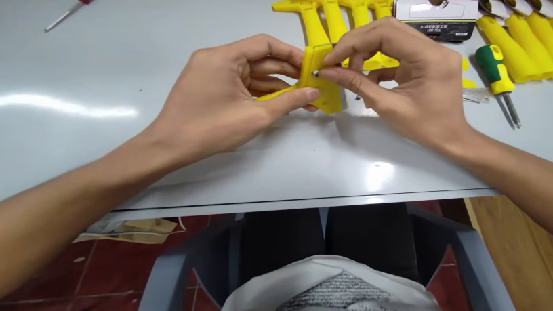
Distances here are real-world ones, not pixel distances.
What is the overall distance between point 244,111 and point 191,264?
0.46 metres

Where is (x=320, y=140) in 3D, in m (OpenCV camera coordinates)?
(0.047, -0.021, 0.230)

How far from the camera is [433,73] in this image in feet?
0.32

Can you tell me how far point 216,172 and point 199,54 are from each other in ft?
0.48

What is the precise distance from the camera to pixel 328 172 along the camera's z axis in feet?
0.74

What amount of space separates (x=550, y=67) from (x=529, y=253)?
3.443 ft

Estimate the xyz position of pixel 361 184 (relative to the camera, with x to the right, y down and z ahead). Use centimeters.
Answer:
(8.7, 3.9, 22.0)

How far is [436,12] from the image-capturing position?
0.674ft

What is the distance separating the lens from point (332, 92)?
0.608 ft

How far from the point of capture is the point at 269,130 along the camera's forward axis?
0.795ft

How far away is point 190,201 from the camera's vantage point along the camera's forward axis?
24.6 cm

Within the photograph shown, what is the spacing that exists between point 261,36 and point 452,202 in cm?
127.2

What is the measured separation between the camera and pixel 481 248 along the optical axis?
361mm

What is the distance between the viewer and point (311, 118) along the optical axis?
0.778ft

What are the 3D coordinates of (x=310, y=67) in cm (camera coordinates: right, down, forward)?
(2.3, -8.6, 14.6)

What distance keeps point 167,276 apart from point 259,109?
1.450 ft

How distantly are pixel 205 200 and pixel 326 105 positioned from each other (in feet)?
0.54

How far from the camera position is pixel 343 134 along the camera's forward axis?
22.6cm
